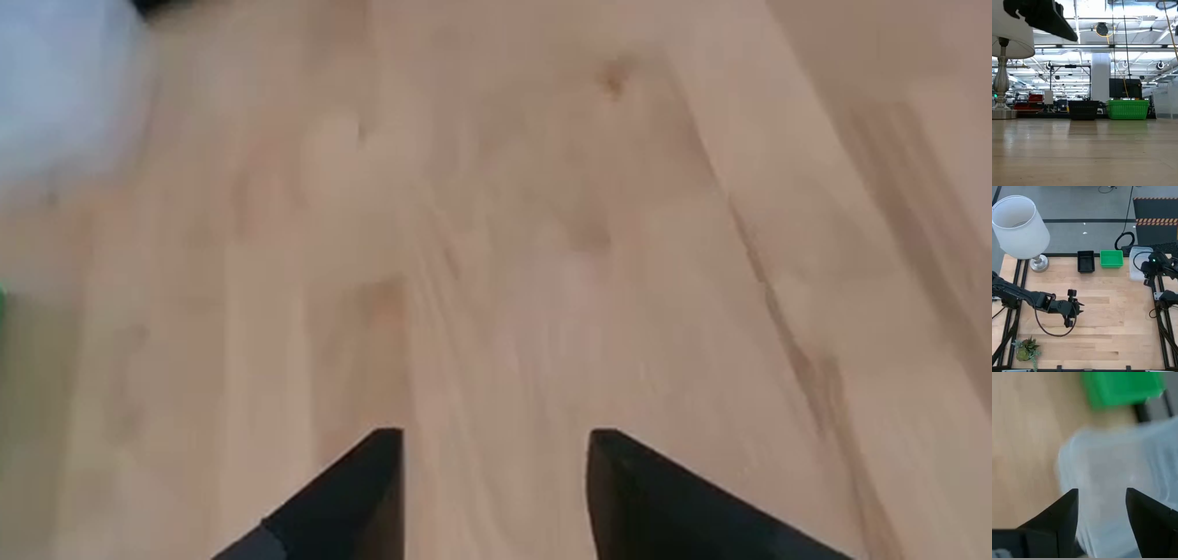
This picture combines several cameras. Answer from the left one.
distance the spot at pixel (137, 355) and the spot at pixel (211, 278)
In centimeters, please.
Roughly 5.4 centimeters.

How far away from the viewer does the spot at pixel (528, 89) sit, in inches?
It's about 14.4 inches away.

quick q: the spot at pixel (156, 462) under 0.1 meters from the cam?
no

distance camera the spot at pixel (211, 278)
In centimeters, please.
I'd say 37.5 centimeters.

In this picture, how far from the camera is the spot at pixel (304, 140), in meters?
Its depth is about 0.403 meters.

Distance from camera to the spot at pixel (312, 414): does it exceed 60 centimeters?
no

